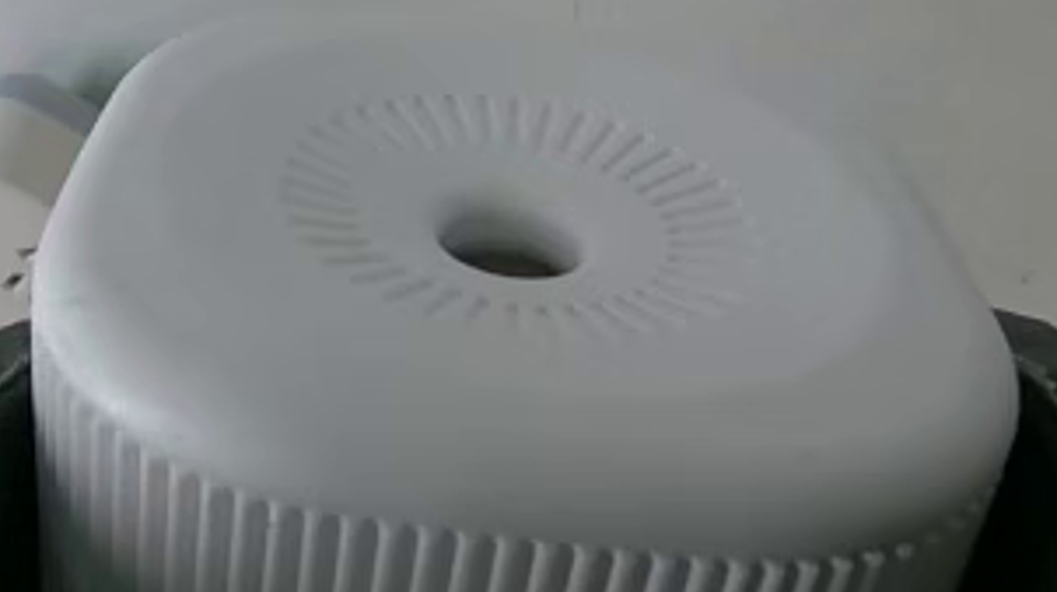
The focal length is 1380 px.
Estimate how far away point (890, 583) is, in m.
0.068
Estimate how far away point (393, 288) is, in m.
0.073
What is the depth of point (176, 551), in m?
0.067
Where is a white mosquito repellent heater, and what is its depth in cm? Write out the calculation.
Position in the image: (526, 408)
Opposite edges: (43, 480), (968, 544)
Apparent size = √((968 - 43)² + (544 - 480)²) = 927 px
True size ≈ 4.8 cm
Depth = focal length × true size / apparent size = 1380 × 4.8 / 927 = 7.1 cm
